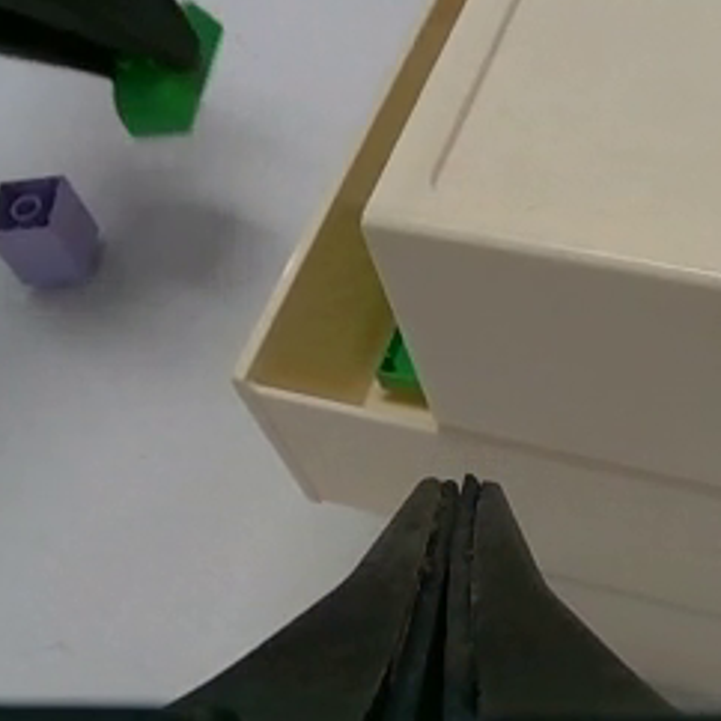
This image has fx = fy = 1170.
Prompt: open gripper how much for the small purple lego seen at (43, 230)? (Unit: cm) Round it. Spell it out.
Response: Four centimetres.

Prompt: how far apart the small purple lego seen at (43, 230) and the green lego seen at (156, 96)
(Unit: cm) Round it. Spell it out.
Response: Ten centimetres.

